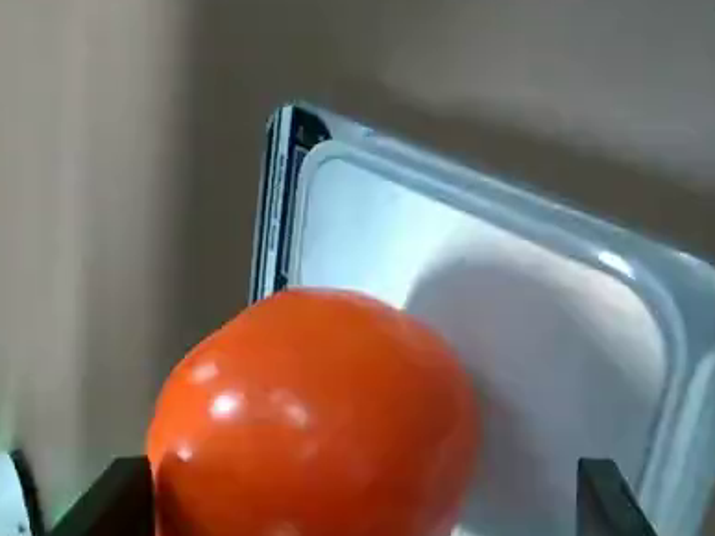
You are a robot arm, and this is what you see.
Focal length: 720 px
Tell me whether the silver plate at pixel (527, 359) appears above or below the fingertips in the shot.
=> above
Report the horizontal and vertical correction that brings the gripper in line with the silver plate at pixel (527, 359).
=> 3.8 cm right; 1.5 cm up
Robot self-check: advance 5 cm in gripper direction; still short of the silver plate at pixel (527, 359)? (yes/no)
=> no
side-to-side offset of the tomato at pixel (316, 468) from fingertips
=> 0.9 cm left
